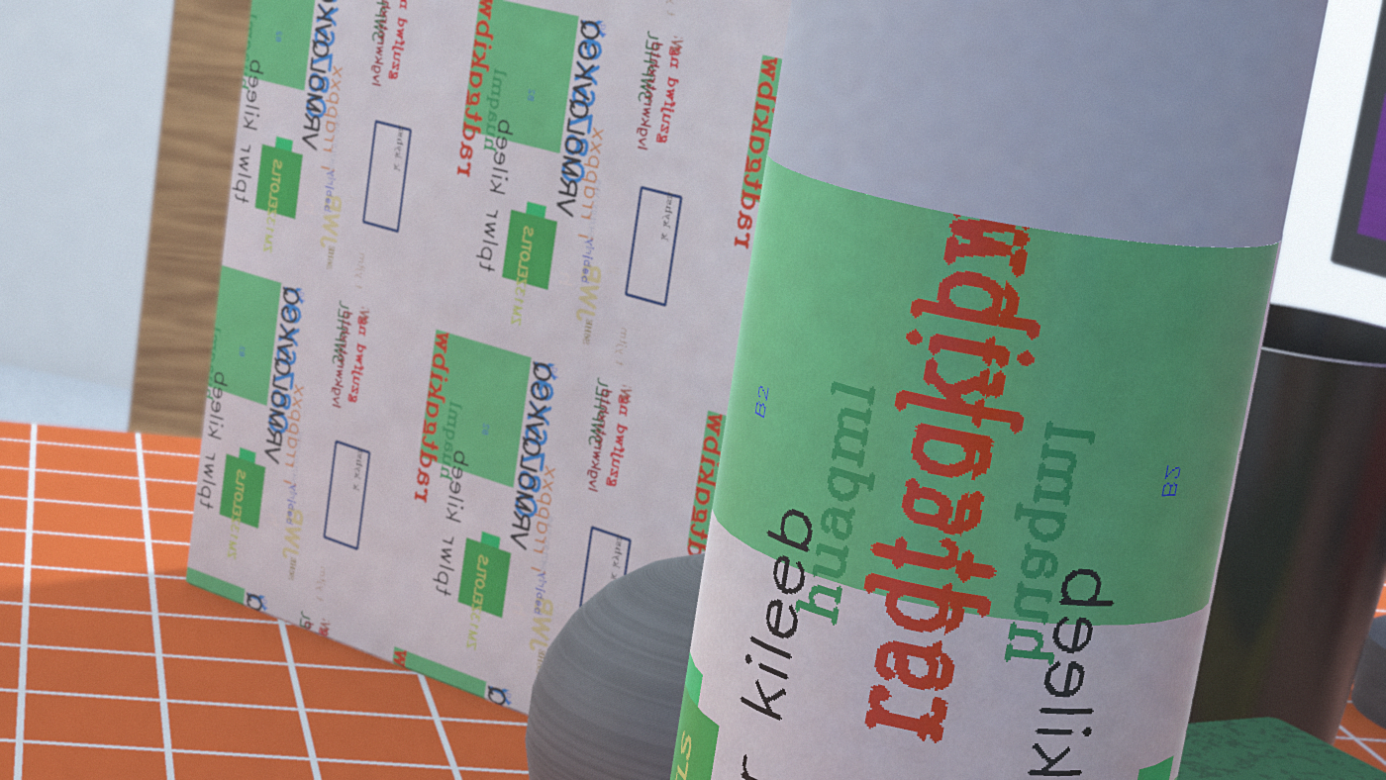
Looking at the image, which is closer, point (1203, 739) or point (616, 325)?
point (1203, 739)

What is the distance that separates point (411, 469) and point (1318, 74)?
273.6 centimetres

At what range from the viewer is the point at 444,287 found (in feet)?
1.969

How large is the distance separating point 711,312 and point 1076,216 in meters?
0.201

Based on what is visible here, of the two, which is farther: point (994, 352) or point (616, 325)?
point (616, 325)

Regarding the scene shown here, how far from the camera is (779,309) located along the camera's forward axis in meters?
0.389

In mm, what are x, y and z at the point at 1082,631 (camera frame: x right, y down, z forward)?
(54, 33, 380)

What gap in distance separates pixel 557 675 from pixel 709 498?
0.289 ft

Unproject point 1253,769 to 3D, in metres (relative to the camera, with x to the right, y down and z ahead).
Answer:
(0.104, 0.070, 0.508)

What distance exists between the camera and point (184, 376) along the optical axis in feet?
5.873

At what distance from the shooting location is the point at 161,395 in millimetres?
1790

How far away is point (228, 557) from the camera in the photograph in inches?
25.39

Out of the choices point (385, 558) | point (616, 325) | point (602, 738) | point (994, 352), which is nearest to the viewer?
point (994, 352)

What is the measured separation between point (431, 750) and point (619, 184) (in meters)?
0.124

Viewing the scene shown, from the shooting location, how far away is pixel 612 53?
56.9 centimetres

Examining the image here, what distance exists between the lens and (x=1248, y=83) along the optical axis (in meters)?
0.370

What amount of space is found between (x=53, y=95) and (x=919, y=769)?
3308 millimetres

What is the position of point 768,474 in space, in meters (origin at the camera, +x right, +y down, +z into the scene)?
(0.011, 0.012, 0.390)

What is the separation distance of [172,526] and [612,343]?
175 millimetres

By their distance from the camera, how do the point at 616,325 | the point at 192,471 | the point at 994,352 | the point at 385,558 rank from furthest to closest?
the point at 192,471
the point at 385,558
the point at 616,325
the point at 994,352

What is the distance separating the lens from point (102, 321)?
141.27 inches

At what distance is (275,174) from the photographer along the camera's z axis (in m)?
0.625
